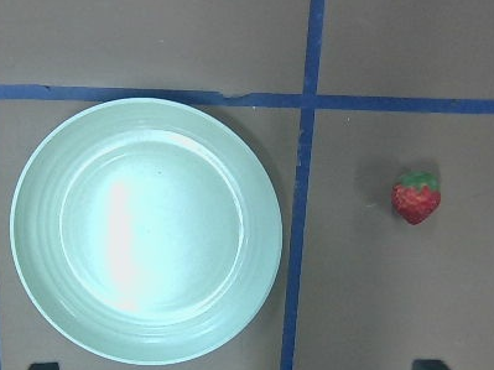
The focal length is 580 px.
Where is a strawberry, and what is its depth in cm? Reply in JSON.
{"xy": [415, 192], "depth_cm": 39.6}
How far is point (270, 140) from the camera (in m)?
0.42
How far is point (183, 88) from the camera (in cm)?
41.4
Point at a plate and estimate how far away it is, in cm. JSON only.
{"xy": [146, 223], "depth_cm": 43.2}
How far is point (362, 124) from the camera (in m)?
0.41
